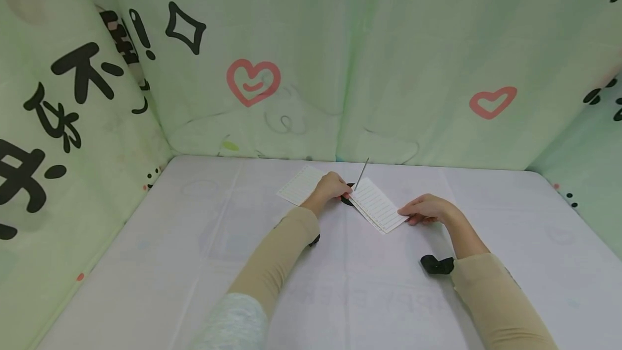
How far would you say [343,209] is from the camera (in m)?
0.550

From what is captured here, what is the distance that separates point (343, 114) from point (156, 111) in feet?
1.430

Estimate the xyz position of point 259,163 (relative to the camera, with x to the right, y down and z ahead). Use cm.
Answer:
(-14.2, -3.6, 66.2)

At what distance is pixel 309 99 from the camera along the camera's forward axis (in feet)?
1.800

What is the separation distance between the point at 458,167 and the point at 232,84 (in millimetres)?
613

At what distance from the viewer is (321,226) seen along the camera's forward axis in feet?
1.704

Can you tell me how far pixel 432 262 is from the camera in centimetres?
44.3

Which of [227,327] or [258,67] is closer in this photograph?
[227,327]

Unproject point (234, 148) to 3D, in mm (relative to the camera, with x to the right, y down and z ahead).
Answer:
(-205, -79, 643)

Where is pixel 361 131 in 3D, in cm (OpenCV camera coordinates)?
(12.2, -11.8, 59.2)

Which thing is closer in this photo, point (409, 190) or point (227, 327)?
point (227, 327)

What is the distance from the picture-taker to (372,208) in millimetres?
545

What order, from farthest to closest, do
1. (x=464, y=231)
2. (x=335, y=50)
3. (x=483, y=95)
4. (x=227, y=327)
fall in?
(x=483, y=95) > (x=335, y=50) > (x=464, y=231) > (x=227, y=327)

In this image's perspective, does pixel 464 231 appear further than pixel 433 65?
No

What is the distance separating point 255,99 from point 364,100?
24.5cm

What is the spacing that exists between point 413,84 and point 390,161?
22.9cm

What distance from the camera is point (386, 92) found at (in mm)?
517

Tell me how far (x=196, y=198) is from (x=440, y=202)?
0.529 meters

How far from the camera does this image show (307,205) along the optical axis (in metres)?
0.443

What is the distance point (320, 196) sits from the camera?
18.09 inches

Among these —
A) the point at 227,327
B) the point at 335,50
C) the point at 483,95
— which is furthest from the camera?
the point at 483,95

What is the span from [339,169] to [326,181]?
5.59 inches

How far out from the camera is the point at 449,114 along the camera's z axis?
55.2 centimetres
